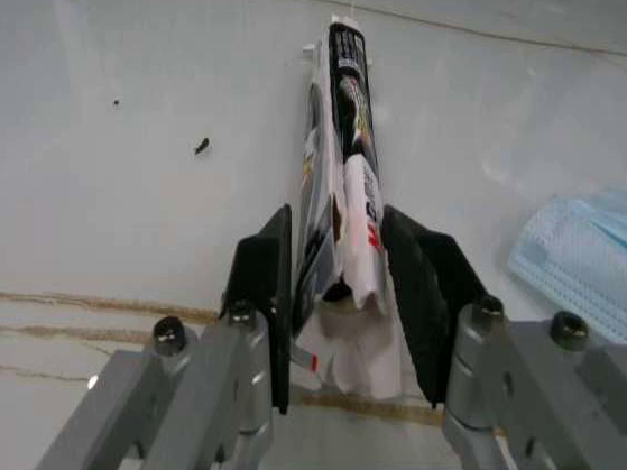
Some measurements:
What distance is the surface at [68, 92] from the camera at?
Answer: Somewhere near 21.0 centimetres.
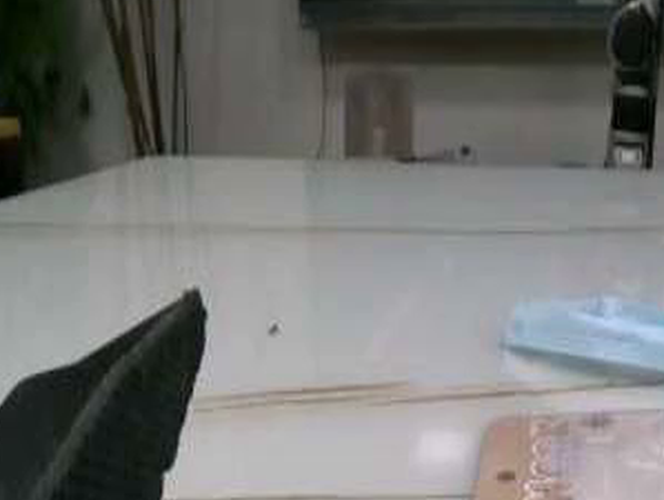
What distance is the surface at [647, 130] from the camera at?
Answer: Somewhere near 102.6 centimetres.
